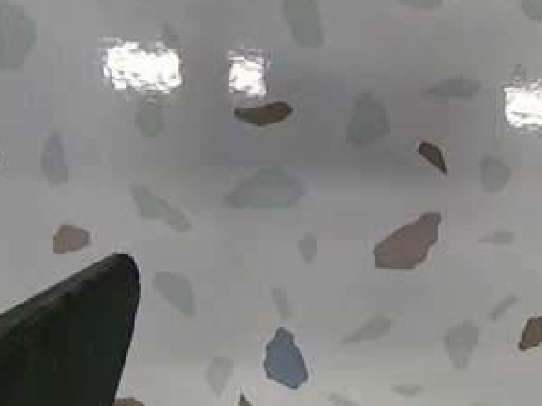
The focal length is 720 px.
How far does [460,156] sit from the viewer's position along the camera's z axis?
18.2 centimetres

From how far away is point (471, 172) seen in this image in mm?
184

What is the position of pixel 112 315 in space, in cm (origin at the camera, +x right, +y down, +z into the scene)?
(-2.9, 2.1, 14.2)

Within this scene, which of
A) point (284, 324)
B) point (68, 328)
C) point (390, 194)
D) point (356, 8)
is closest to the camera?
point (68, 328)

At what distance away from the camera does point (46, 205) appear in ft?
0.661

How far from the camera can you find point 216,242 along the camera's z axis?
201 mm

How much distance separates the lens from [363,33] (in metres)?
0.171

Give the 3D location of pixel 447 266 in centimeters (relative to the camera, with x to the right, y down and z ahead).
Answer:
(5.0, 1.8, 19.7)

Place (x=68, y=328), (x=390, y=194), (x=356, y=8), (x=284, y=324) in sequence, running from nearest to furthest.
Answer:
(x=68, y=328), (x=356, y=8), (x=390, y=194), (x=284, y=324)

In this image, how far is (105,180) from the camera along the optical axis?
0.196m

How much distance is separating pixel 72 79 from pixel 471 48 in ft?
0.325

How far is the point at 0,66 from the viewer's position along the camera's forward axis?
185 millimetres

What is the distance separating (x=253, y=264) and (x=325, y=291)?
0.85 inches

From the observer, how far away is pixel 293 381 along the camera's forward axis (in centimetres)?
22.0

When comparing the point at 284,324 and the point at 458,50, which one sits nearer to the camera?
the point at 458,50

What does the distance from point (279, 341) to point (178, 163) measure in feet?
0.201

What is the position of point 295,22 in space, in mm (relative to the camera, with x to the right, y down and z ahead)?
(6, -44, 171)

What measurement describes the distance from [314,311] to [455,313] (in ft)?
0.134

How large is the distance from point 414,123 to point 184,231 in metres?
0.069

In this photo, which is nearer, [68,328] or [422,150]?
[68,328]

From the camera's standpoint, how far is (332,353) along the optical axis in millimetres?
214

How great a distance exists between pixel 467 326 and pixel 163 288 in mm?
88
